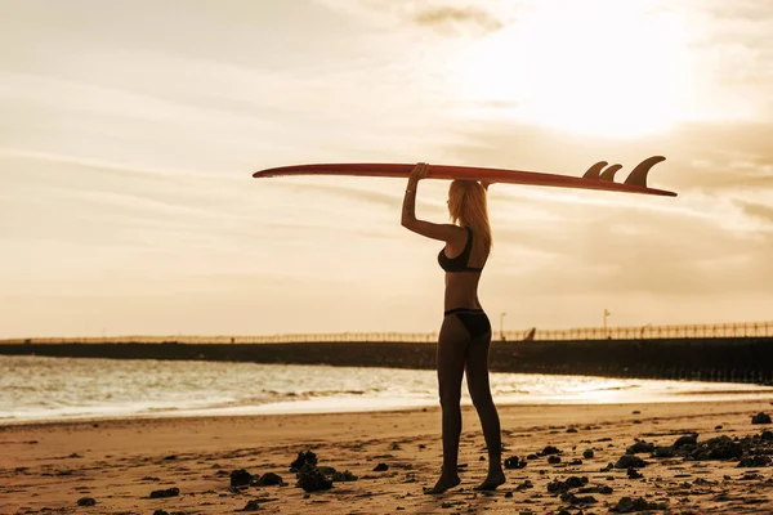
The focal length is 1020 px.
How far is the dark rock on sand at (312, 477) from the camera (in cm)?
799.6
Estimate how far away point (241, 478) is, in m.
8.852
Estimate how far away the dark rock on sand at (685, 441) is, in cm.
979.7
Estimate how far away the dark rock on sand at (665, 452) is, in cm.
911.3
